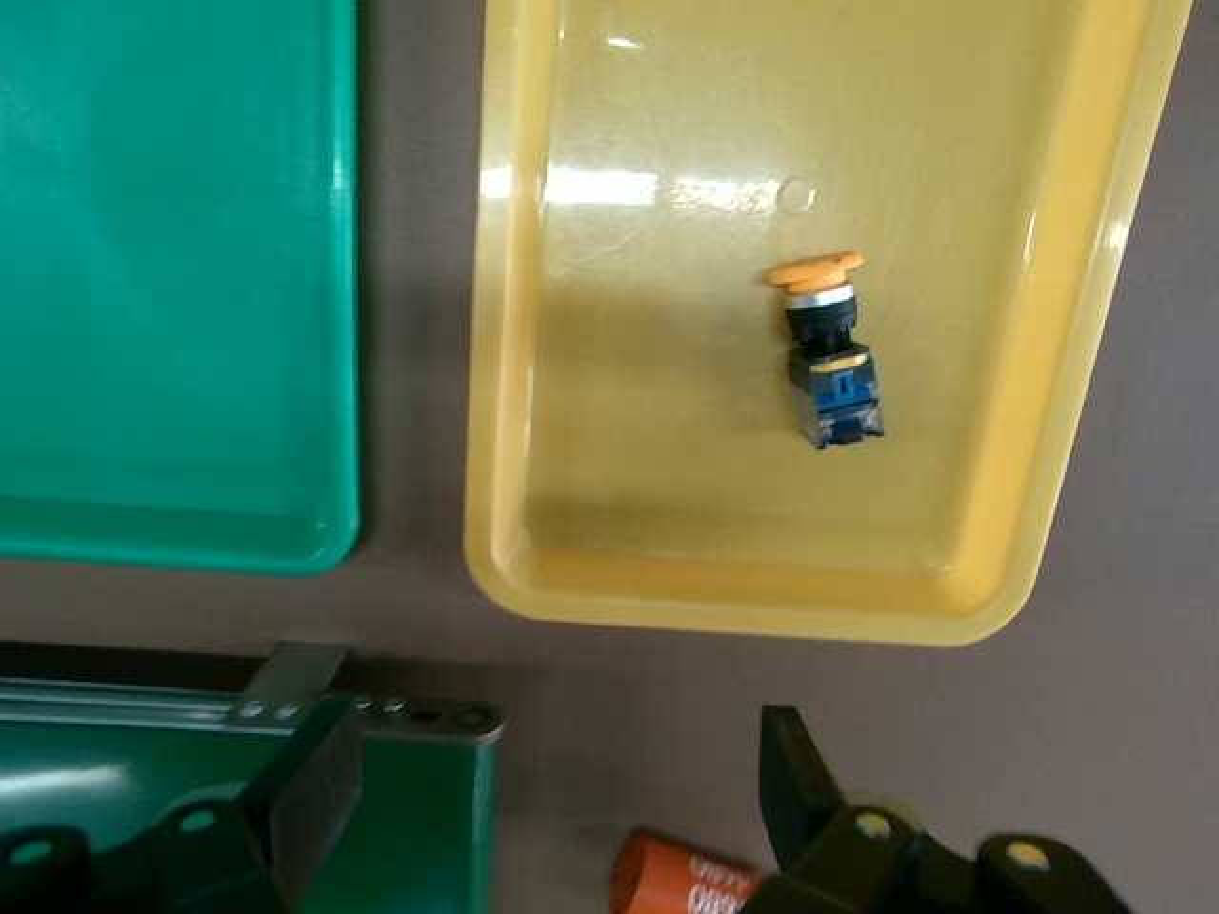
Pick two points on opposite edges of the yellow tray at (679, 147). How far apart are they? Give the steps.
True size ≈ 26.3 cm
Opposite edges: (477, 297), (1101, 323)
Size in the image = √((1101 − 477)² + (323 − 297)²) = 625 px
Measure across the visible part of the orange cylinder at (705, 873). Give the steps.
True size ≈ 7.8 cm
Opposite edges: (614, 873), (755, 873)
Size in the image = 755 − 614 = 141 px
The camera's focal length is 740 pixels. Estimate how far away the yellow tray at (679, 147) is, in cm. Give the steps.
Distance = focal length × true size ÷ size in the image = 740 × 26.3 ÷ 625 = 31.1 cm
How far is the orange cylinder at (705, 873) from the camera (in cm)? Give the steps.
Distance = focal length × true size ÷ size in the image = 740 × 7.8 ÷ 141 = 40.9 cm
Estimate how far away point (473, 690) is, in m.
0.380
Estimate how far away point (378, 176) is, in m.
0.310
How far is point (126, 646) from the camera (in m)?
0.367
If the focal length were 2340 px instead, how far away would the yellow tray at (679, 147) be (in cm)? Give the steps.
Distance = focal length × true size ÷ size in the image = 2340 × 26.3 ÷ 625 = 98.5 cm
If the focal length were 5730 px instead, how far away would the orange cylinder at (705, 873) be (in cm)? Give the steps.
Distance = focal length × true size ÷ size in the image = 5730 × 7.8 ÷ 141 = 317.0 cm
